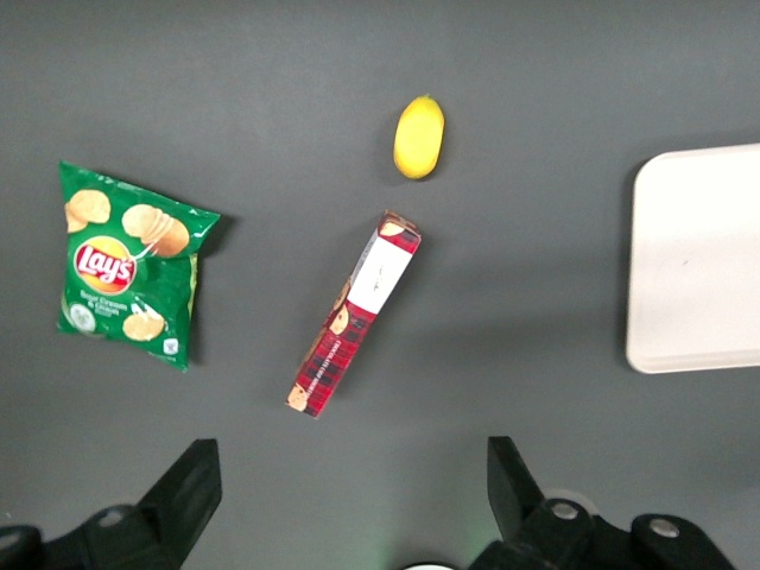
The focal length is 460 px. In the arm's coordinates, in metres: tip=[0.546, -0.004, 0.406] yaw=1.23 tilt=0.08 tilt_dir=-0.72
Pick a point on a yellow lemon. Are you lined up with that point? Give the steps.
Yellow lemon: pixel (419, 135)
Spot straight below the gripper: (379, 266)
Gap right in the image: about 0.041 m
Gap up in the image: about 0.129 m
Image right, in the arm's axes = (cos(yaw), sin(yaw)) = (cos(1.23), sin(1.23)) = (0.334, 0.942)
Image up, in the arm's axes = (-sin(yaw), cos(yaw)) = (-0.942, 0.334)
Move = gap right * image right + gap up * image up = 0.041 * (0.334, 0.942) + 0.129 * (-0.942, 0.334) = (-0.108, 0.082) m
Goal = tip + move = (0.546, -0.004) + (-0.108, 0.082) = (0.438, 0.078) m
Length of the move = sqrt((-0.108)^2 + 0.082^2) = 0.136 m
Lined up (within 0.02 m)? 0.136 >= 0.02, so no
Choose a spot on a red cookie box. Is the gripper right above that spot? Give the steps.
Red cookie box: pixel (354, 312)
Spot straight below the gripper: (379, 266)
Gap right in the image: about -0.027 m
Gap up in the image: about -0.050 m
Image right, in the arm's axes = (cos(yaw), sin(yaw)) = (cos(1.23), sin(1.23)) = (0.334, 0.942)
Image up, in the arm's axes = (-sin(yaw), cos(yaw)) = (-0.942, 0.334)
Move = gap right * image right + gap up * image up = -0.027 * (0.334, 0.942) + (-0.050) * (-0.942, 0.334) = (0.038, -0.042) m
Goal = tip + move = (0.546, -0.004) + (0.038, -0.042) = (0.584, -0.046) m
Length of the move = sqrt(0.038^2 + (-0.042)^2) = 0.057 m
Lined up (within 0.02 m)? 0.057 >= 0.02, so no
